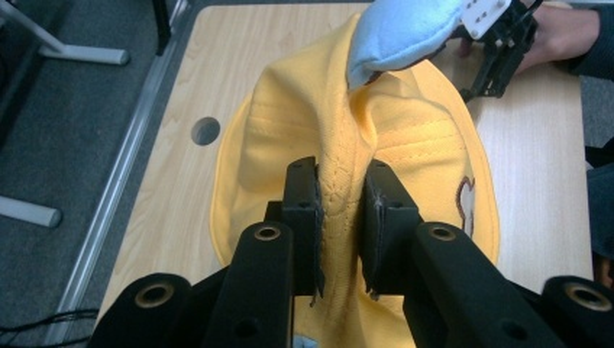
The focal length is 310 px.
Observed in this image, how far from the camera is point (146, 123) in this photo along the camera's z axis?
128.6 cm

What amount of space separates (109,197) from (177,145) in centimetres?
91.6

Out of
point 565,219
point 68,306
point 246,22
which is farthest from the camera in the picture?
point 68,306

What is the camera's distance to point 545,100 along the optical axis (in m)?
0.412

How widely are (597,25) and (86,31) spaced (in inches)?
75.86

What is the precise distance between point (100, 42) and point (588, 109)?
200.2 cm

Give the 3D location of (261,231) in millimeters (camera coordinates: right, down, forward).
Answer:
(-11, 14, 75)

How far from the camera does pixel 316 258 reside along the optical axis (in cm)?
8.2

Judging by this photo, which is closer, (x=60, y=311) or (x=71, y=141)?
(x=60, y=311)

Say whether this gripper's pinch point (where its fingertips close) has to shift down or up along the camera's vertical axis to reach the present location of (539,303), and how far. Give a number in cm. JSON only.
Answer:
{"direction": "down", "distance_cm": 1.9}

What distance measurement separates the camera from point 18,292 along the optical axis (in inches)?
46.26

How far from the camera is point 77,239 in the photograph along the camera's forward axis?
46.78 inches

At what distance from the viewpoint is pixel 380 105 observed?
0.115 m

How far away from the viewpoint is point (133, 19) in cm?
149.9

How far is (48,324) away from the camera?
1.113m

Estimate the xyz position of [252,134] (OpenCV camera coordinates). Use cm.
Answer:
(-2.5, -1.9, 14.9)

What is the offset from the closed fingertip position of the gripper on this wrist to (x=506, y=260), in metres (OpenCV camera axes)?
(0.223, 0.095, 0.251)

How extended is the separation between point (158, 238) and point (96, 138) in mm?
1118

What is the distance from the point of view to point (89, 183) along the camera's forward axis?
1.257 m

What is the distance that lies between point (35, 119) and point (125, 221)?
29.48 inches

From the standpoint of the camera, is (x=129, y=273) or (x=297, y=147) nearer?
(x=297, y=147)

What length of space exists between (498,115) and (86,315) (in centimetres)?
135.7

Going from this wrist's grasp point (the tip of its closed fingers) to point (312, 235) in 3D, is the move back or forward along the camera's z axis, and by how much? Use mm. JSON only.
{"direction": "back", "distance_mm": 32}

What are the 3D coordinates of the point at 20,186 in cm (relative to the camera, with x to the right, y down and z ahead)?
(-121.1, 5.4, 132.4)

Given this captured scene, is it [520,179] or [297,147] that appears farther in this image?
[520,179]

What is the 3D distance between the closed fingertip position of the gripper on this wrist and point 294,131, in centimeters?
3.6

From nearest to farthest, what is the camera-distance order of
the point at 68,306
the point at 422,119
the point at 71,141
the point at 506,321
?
the point at 506,321 < the point at 422,119 < the point at 68,306 < the point at 71,141
